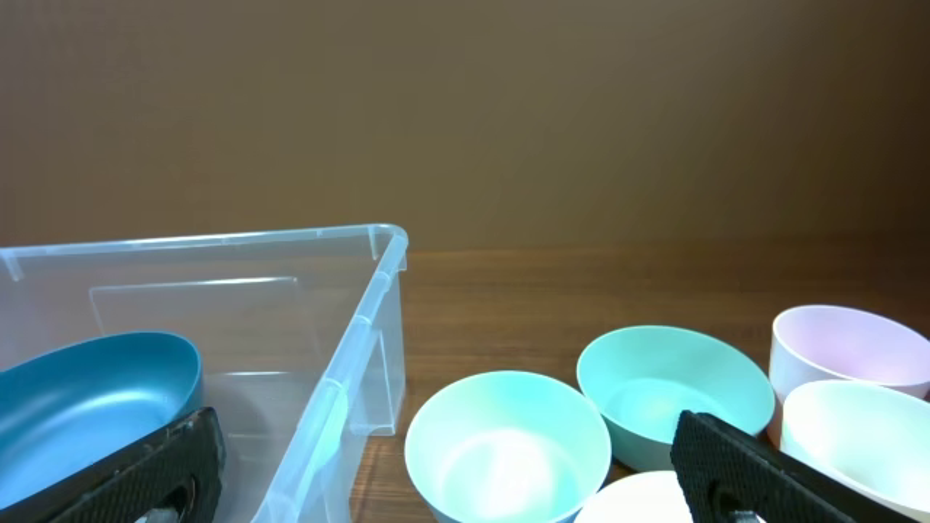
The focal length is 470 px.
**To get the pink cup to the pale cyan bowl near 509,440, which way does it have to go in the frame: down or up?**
down

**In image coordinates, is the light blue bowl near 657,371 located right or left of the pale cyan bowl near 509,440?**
right

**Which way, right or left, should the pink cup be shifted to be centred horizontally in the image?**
left

